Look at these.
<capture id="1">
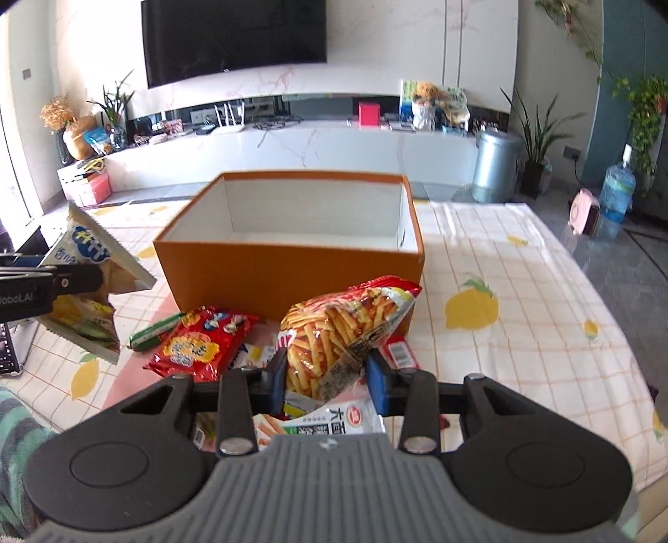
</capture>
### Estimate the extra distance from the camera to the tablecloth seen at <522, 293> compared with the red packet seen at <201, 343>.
The range offset of the tablecloth seen at <522, 293> beyond the red packet seen at <201, 343> is 11.1 cm.

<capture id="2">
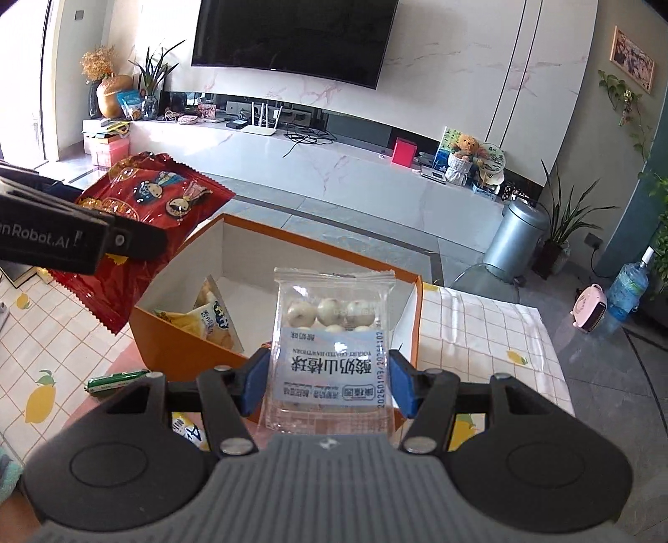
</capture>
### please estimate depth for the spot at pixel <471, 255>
Along the camera's viewing axis, the spot at pixel <471, 255> is 163.3 cm out.

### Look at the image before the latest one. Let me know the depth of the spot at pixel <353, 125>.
In camera coordinates, the spot at pixel <353, 125> has a depth of 165.6 cm.

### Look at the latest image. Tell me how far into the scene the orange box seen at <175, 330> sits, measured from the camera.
Along the camera's viewing axis, the orange box seen at <175, 330> is 25.6 cm out.

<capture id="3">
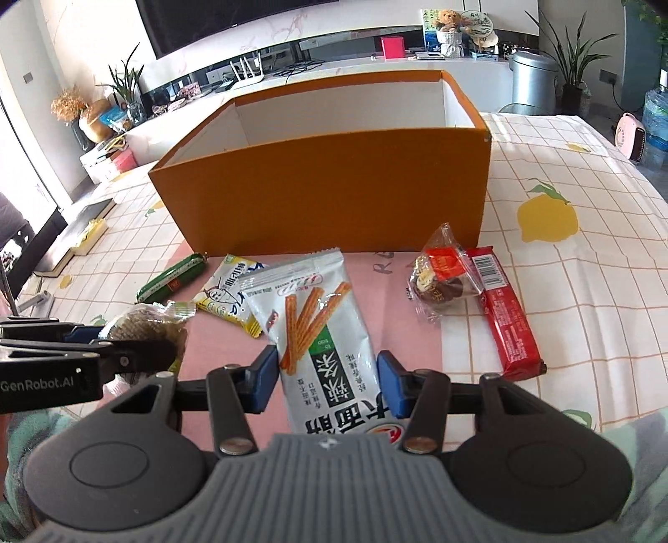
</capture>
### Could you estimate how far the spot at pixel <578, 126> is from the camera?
The range from the camera to the spot at pixel <578, 126> is 39.8 cm.

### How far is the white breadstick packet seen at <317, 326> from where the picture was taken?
The distance between the lens and the white breadstick packet seen at <317, 326> is 14.4 cm.

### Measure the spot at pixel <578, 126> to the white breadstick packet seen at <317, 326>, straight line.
Measured point to point, the spot at pixel <578, 126> and the white breadstick packet seen at <317, 326> are 62.7 cm apart.

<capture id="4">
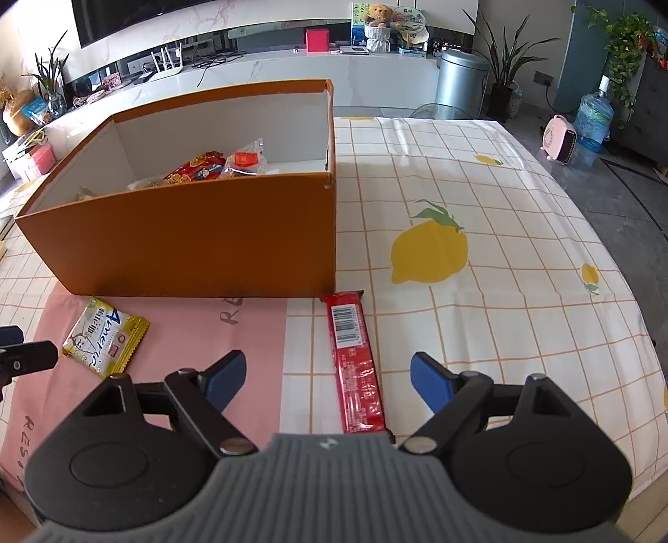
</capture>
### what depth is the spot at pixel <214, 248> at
The spot at pixel <214, 248> lies at roughly 20.9 cm from the camera.

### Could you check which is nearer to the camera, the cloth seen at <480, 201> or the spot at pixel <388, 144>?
Of the cloth seen at <480, 201> and the spot at pixel <388, 144>, the camera is closer to the cloth seen at <480, 201>.

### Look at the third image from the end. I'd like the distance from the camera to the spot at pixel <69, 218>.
The depth at the spot at pixel <69, 218> is 8.1 cm.

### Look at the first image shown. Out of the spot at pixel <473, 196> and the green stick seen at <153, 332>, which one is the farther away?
Between the spot at pixel <473, 196> and the green stick seen at <153, 332>, the object deeper in the scene is the spot at pixel <473, 196>.

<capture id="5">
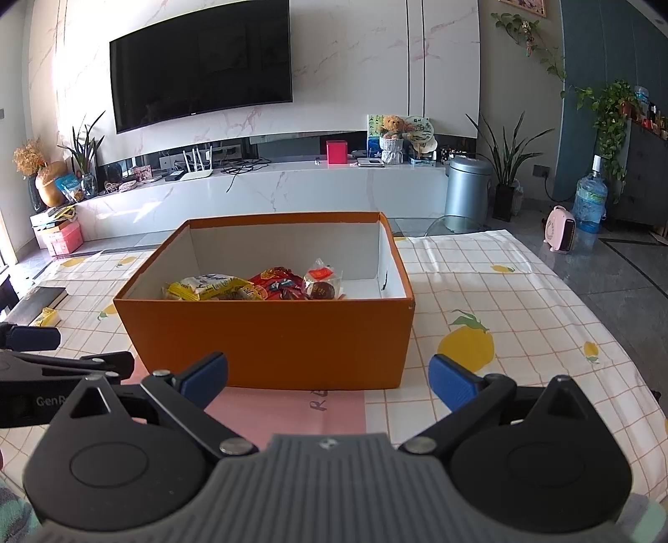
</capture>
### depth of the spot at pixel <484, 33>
From the lens, the spot at pixel <484, 33> is about 136.4 cm away.

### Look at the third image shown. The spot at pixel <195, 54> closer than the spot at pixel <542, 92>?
No

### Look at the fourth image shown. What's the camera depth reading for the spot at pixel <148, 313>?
The camera is separated from the spot at pixel <148, 313> by 24.6 cm.

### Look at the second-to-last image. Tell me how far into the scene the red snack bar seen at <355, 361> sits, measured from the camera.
The depth at the red snack bar seen at <355, 361> is 20.5 cm.

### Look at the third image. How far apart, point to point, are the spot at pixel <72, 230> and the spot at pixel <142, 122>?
The actual distance between the spot at pixel <72, 230> and the spot at pixel <142, 122> is close to 177.1 cm.

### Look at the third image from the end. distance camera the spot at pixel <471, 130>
The distance from the camera to the spot at pixel <471, 130> comes out to 17.7 cm.

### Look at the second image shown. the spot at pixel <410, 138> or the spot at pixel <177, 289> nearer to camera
Between the spot at pixel <177, 289> and the spot at pixel <410, 138>, the nearer to the camera turns out to be the spot at pixel <177, 289>.

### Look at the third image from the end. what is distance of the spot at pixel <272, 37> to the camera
The depth at the spot at pixel <272, 37> is 141.5 cm.

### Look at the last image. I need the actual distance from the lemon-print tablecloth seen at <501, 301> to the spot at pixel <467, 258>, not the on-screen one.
From the lemon-print tablecloth seen at <501, 301> to the spot at pixel <467, 258> it is 13.6 cm.

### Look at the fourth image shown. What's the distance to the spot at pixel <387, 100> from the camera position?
Looking through the camera, the spot at pixel <387, 100> is about 146.3 cm away.

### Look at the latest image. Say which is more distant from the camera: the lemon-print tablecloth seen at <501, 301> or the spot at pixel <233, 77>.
Out of the lemon-print tablecloth seen at <501, 301> and the spot at pixel <233, 77>, the one further from the camera is the spot at pixel <233, 77>.

